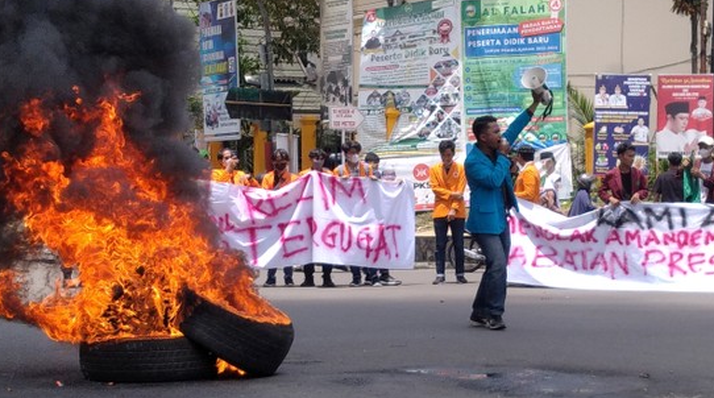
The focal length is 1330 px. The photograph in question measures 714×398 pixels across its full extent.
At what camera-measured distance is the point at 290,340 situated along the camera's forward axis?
8.39m

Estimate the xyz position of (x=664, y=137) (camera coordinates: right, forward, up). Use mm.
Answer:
(5716, 24857, 1139)

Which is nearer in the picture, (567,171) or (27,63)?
(27,63)

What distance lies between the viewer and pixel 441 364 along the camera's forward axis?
9136mm

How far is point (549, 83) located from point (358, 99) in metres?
4.49

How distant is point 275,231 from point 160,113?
29.3 ft

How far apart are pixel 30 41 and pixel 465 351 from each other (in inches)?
154

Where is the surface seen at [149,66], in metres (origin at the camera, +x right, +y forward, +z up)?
(-1.33, 8.56, 0.85)

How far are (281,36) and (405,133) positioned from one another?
27.2ft

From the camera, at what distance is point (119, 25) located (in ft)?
27.7

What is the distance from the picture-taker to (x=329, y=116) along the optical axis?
26.5 meters

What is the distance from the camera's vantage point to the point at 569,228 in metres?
16.4

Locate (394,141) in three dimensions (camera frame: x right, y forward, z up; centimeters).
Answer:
(78, 2760, 119)

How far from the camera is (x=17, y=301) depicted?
27.9 feet

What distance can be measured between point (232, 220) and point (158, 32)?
29.6 ft

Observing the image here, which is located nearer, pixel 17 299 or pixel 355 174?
pixel 17 299

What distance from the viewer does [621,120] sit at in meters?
25.1

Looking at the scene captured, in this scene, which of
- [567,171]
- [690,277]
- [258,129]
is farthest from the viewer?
[258,129]

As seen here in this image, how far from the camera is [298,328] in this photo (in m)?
11.6

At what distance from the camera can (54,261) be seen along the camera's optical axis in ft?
27.9

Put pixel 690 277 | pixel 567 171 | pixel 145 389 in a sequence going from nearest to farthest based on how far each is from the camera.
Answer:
pixel 145 389 < pixel 690 277 < pixel 567 171

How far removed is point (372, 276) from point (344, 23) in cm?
1025

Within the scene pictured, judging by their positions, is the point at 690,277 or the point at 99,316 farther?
the point at 690,277
